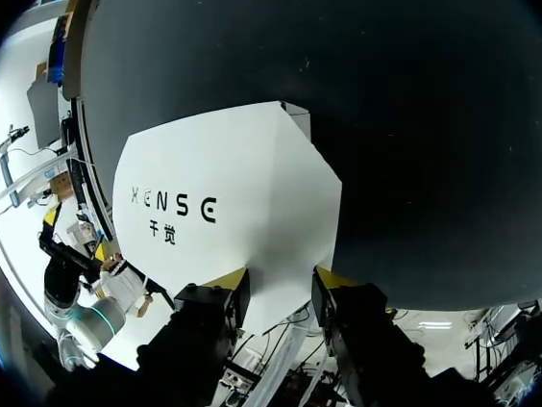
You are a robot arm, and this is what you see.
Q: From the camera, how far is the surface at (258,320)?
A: around 11.9 centimetres
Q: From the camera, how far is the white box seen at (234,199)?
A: around 11.5 centimetres
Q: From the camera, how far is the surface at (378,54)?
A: around 8.7 centimetres
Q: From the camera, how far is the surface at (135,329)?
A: around 206.6 centimetres
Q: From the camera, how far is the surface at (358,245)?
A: around 15.0 centimetres
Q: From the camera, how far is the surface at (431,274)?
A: around 12.5 centimetres
